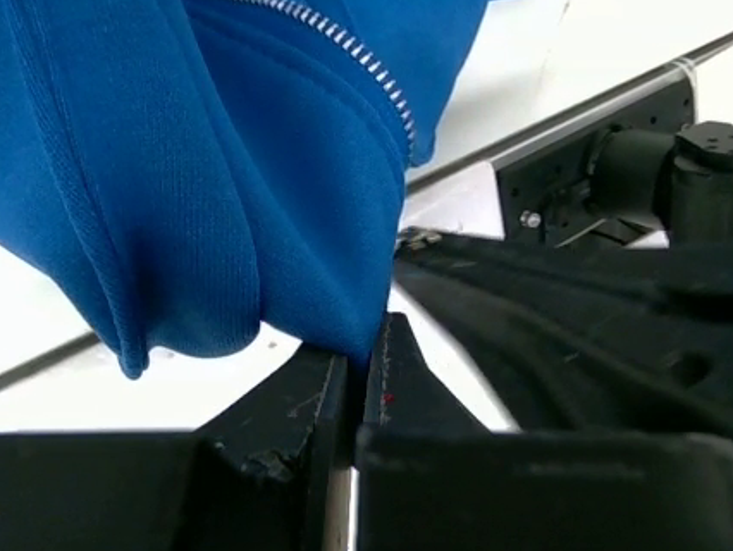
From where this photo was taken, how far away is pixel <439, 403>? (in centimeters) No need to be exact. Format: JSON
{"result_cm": 9}

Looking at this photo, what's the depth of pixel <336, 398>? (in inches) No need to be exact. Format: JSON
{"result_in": 4}

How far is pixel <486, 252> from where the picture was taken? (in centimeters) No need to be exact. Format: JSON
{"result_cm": 16}

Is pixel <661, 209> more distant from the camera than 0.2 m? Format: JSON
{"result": true}

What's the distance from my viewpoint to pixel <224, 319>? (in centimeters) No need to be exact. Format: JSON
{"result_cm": 12}

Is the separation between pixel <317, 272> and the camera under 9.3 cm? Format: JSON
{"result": false}

